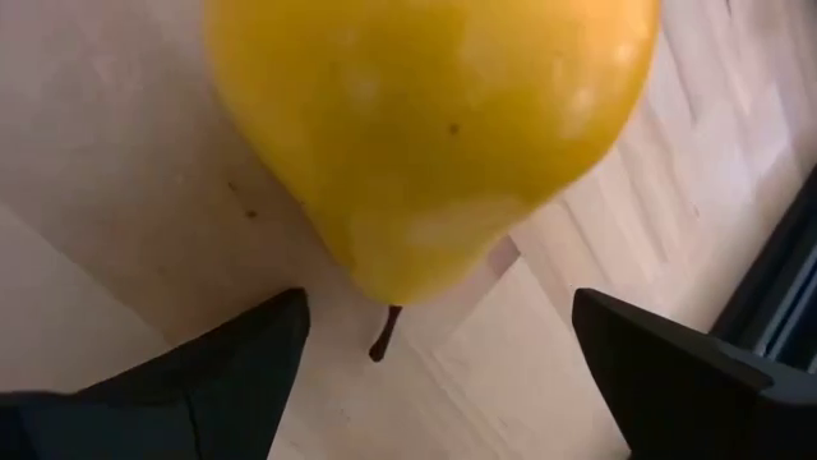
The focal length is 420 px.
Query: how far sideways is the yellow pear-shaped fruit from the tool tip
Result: left by 0.8 cm
